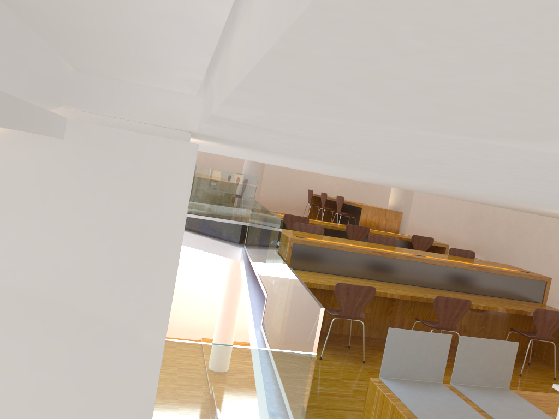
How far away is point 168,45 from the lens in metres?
0.72

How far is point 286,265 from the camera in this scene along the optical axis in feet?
13.7

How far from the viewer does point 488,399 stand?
3.05m

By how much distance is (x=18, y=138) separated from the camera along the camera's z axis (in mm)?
1148

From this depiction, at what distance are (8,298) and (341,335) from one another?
418 centimetres

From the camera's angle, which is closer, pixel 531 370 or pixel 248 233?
pixel 531 370

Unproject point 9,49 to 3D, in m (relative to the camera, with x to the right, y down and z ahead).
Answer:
(-0.61, -0.36, 1.09)

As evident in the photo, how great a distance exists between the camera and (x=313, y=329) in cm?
297

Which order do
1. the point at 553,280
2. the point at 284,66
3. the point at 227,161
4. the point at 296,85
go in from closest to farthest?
the point at 284,66, the point at 296,85, the point at 553,280, the point at 227,161

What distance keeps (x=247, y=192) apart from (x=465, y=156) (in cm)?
725

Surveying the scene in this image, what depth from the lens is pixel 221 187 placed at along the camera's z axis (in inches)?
306

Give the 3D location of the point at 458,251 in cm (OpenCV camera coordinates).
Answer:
(233, 55, 629)

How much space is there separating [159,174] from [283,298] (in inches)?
117

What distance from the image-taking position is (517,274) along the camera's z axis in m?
5.50

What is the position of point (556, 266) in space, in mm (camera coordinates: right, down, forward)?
(4200, 865, 7339)

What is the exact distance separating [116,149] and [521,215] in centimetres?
836

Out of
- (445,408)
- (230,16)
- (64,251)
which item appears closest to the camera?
(230,16)

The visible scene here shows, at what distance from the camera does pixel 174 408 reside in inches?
107

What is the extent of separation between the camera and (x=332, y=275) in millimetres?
4937

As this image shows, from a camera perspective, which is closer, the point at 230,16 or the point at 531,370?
the point at 230,16

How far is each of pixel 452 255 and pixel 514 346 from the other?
3.05 metres

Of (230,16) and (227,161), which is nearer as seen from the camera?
(230,16)

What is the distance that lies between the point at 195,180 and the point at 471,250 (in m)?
5.48
